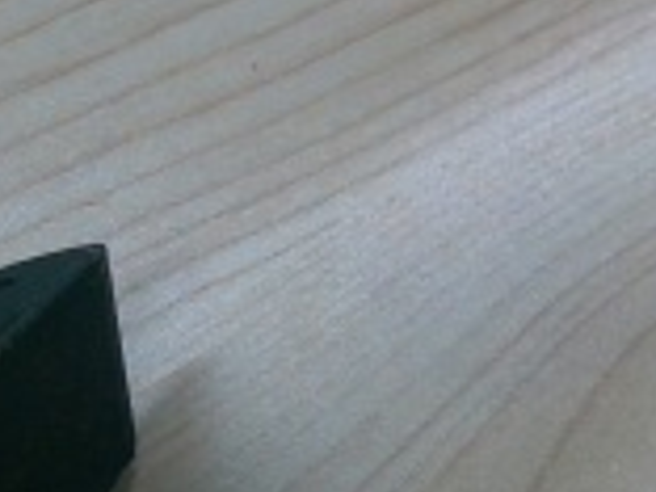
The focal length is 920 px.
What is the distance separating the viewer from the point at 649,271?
88 millimetres

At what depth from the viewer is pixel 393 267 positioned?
9.2cm

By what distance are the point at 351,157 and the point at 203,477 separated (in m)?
0.036

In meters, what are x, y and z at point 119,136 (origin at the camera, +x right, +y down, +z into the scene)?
(-0.022, -0.012, 0.103)

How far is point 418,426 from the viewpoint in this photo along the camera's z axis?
84 millimetres

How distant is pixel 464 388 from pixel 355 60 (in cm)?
4.0

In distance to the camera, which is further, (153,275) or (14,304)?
(153,275)

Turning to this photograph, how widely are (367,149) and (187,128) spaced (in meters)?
0.020

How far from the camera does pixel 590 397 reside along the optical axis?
0.083 metres

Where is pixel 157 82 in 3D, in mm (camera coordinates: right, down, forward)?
(-18, -18, 106)

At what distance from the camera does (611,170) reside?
0.093 m

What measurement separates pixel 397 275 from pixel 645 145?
0.030m

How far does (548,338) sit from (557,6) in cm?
4.1

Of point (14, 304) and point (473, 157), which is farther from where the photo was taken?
point (473, 157)

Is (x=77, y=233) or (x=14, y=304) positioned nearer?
(x=14, y=304)

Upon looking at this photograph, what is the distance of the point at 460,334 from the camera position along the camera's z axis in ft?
0.287

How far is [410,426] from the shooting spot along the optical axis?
84 mm

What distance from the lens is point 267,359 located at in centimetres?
8.9

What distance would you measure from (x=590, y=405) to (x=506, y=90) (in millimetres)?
37

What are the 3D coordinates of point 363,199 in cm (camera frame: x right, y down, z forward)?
(0.4, -0.5, 9.6)

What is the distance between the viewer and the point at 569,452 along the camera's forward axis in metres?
0.081
